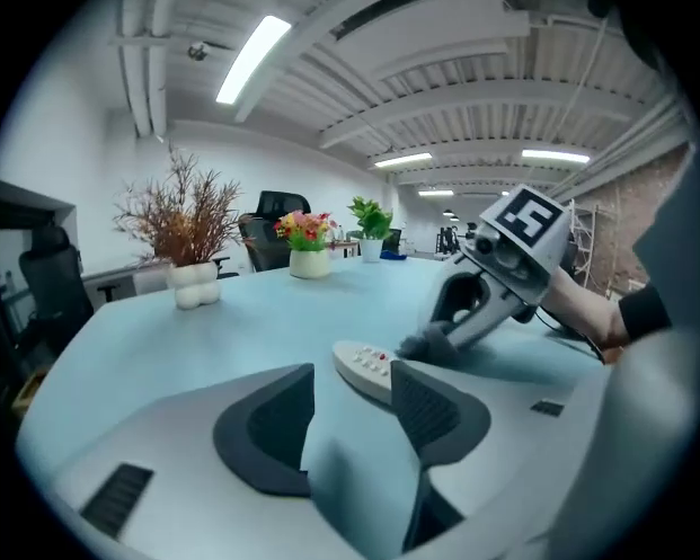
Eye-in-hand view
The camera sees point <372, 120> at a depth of 2.35 m.
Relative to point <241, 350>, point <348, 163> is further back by 3.78 m.
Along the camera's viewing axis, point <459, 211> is 4.97 m out.
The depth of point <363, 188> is 4.56 m.
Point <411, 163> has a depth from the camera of 4.42 m.
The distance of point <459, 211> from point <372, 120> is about 4.26 m.
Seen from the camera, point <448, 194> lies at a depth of 4.92 m.
